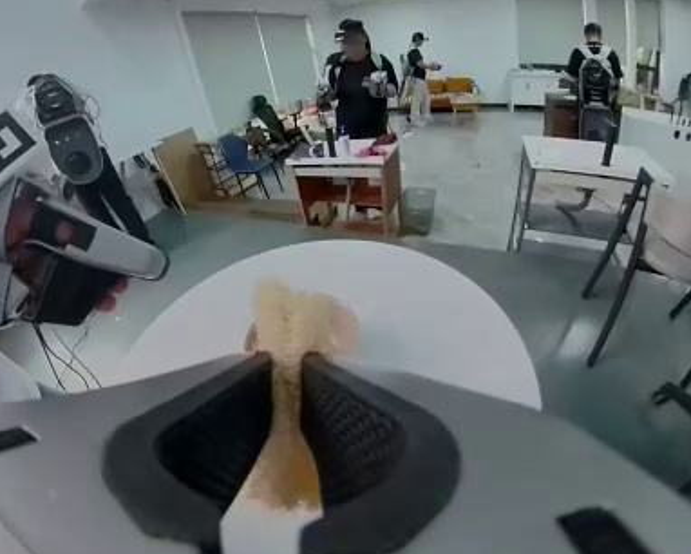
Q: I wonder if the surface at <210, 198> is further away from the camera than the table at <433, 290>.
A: yes
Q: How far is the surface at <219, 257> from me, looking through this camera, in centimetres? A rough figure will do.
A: 179 centimetres
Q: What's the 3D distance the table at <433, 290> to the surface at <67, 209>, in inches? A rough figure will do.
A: 15 inches
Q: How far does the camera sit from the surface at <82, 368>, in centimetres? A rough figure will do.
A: 120 centimetres
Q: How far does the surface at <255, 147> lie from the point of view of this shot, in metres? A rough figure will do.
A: 3.40 metres
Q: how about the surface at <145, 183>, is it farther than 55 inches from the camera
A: yes
